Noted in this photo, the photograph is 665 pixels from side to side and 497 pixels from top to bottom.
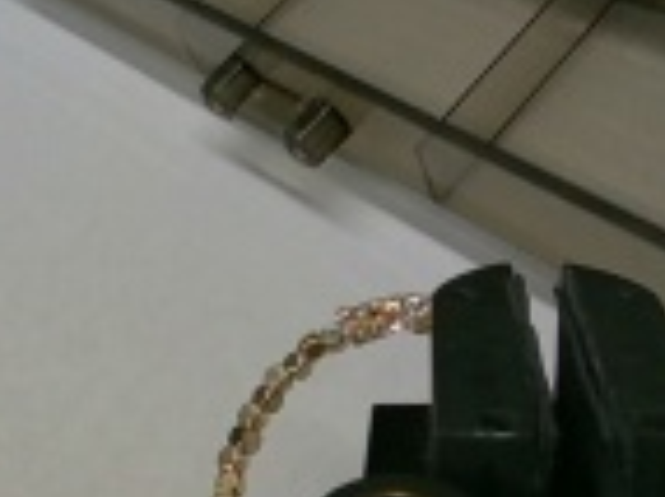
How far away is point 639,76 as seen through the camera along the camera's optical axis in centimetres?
20.7

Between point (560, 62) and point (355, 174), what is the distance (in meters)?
0.050

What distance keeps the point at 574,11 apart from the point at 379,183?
55mm

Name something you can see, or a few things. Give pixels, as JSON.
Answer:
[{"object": "gold bracelet", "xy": [267, 411]}]

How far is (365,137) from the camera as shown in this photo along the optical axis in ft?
0.655

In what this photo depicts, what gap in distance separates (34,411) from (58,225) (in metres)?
0.046

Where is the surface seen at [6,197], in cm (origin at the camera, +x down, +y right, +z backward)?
(-1.1, -7.2, -23.8)

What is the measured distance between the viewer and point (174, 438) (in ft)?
0.618

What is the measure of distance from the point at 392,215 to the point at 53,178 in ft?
0.270

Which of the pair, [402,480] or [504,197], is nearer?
[402,480]

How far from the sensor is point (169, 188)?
0.226m

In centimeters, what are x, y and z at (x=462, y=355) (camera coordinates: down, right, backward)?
(0.9, 1.2, -8.8)

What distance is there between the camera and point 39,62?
26.4 cm

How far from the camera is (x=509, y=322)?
9.3cm

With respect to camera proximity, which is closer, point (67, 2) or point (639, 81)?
point (639, 81)

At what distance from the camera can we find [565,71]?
0.213m

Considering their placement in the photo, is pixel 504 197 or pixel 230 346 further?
pixel 230 346

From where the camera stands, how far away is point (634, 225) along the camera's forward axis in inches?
5.99
